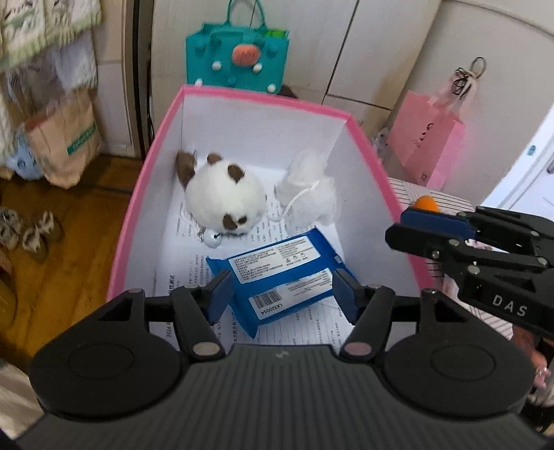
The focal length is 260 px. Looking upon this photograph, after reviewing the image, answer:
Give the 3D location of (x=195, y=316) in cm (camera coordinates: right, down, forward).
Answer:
(-2.9, 3.5, 8.1)

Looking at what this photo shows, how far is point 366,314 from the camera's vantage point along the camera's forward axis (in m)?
0.081

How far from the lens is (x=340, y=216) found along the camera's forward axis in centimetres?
30.4

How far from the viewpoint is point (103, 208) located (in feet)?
3.150

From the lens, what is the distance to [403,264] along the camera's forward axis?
0.620 ft

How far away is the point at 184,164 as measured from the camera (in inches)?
10.96

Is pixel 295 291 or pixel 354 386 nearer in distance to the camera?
pixel 354 386

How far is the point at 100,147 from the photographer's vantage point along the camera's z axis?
93.4 centimetres

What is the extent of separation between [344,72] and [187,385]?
3.547 ft

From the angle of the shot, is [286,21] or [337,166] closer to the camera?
[337,166]

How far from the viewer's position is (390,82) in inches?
37.14

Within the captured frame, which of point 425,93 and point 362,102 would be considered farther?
point 362,102

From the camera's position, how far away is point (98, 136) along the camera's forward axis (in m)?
0.897

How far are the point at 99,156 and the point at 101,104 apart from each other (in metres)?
0.313

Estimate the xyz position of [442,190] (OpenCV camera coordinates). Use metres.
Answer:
(0.559, -0.082, 0.761)

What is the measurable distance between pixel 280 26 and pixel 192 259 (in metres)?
0.858

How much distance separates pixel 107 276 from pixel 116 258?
907 millimetres

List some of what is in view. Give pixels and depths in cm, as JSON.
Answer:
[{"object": "pink box", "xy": [139, 194], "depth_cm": 14.9}, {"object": "blue wipes pack", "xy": [282, 277], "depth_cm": 23.5}]
